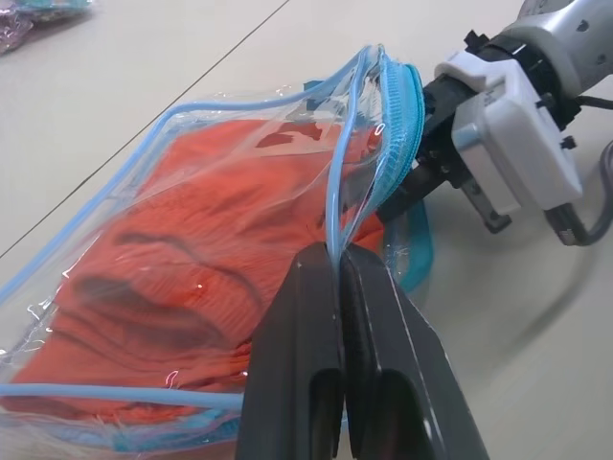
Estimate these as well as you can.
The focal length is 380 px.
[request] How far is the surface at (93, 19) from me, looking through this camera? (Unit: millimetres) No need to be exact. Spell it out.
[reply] five hundred twenty-five millimetres
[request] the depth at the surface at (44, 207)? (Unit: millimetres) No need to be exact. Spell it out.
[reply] two hundred eighty-eight millimetres
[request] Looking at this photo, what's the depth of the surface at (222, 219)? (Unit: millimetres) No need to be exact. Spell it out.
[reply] one hundred forty-four millimetres
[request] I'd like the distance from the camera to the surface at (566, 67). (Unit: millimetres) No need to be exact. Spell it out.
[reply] one hundred seventy-one millimetres
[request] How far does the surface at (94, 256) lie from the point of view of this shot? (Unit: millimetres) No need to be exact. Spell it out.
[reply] one hundred fifty-nine millimetres
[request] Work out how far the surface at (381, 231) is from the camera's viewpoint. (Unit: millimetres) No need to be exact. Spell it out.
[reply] one hundred seventy-nine millimetres
